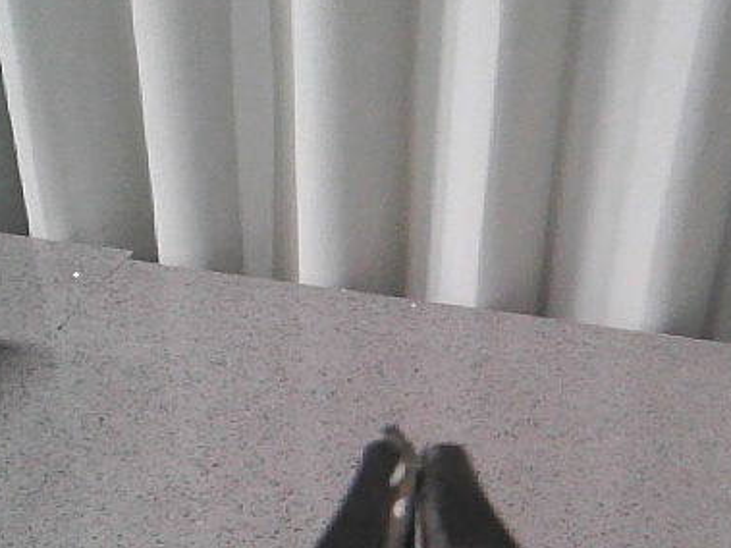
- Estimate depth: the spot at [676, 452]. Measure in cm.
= 58.6
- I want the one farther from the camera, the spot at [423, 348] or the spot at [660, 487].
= spot at [423, 348]
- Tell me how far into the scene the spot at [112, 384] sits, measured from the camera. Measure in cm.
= 64.6
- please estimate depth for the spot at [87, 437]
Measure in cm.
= 59.9
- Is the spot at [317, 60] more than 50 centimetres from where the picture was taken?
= Yes
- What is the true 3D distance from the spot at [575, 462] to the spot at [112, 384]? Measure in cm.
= 30.8
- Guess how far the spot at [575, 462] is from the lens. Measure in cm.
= 58.0
